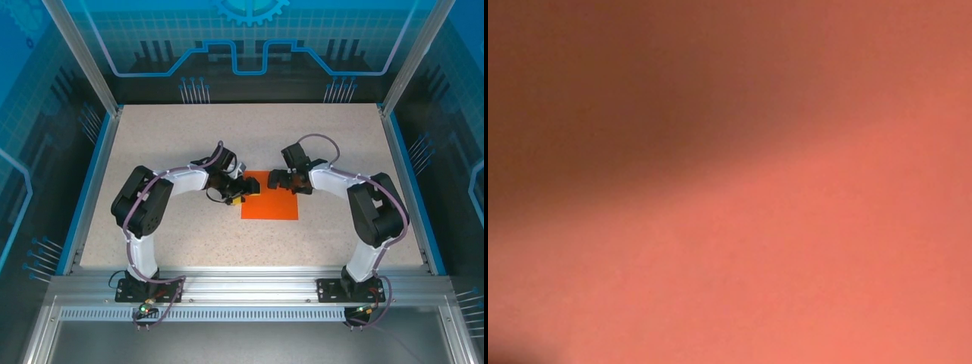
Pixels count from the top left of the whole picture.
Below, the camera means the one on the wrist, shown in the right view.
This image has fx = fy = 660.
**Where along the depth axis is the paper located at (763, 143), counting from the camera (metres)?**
That's 0.108 m.

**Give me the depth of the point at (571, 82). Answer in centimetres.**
Close to 8.5 cm.

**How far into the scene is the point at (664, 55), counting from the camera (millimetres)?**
The camera is 92 mm from the point at (664, 55).

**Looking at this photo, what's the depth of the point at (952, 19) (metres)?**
That's 0.128 m.

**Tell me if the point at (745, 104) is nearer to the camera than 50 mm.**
No

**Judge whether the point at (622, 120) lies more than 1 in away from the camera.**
Yes

